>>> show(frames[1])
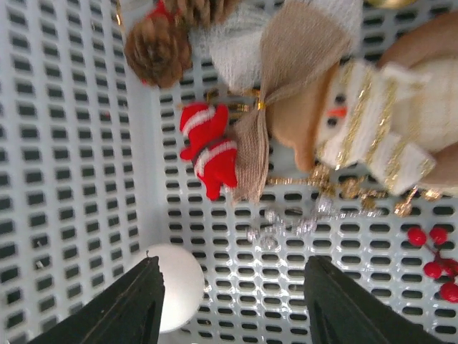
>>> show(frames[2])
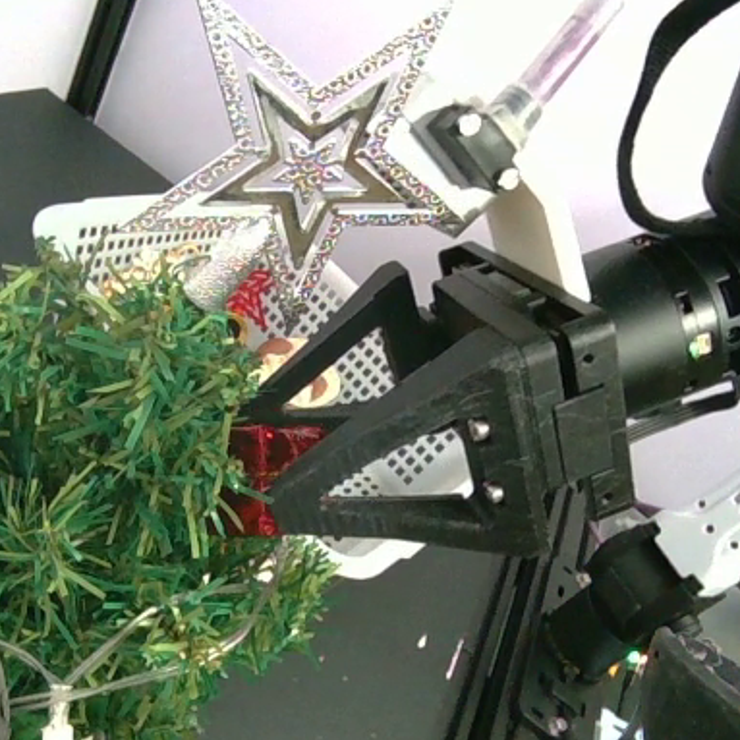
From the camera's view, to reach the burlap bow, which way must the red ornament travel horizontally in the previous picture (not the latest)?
left
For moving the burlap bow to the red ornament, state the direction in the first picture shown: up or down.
down
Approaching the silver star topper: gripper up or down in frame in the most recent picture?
up
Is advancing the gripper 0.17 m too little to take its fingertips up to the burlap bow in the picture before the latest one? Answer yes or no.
no
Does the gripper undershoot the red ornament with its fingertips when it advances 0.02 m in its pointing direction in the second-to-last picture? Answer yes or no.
yes
